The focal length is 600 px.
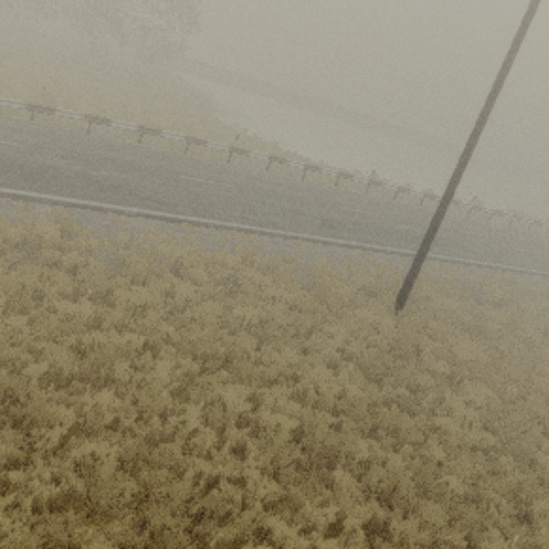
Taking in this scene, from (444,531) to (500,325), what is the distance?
1133cm

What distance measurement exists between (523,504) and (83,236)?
35.7 ft

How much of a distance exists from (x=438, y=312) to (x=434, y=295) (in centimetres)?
76

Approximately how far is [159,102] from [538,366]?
1004 inches

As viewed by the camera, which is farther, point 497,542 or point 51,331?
point 51,331

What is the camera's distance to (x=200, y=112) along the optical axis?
34.0 metres

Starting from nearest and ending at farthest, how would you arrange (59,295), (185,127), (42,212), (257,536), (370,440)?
(257,536) → (370,440) → (59,295) → (42,212) → (185,127)

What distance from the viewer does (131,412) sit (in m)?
10.1

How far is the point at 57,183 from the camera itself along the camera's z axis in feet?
56.6

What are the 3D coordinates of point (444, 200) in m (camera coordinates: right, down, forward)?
(4.65, -2.06, 15.95)

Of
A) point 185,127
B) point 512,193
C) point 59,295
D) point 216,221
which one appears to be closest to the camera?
point 59,295

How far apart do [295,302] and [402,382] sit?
3506 mm

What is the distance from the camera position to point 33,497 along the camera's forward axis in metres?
8.08

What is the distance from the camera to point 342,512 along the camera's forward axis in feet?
31.5

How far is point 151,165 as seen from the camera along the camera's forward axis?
2178 cm

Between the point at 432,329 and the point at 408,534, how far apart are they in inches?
309

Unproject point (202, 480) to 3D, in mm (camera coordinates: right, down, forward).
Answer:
(-982, 2883, 9261)

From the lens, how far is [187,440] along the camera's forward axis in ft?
33.3

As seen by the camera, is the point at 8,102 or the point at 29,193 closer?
the point at 29,193

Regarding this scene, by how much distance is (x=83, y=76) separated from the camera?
3354 centimetres

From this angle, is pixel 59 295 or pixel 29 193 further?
pixel 29 193
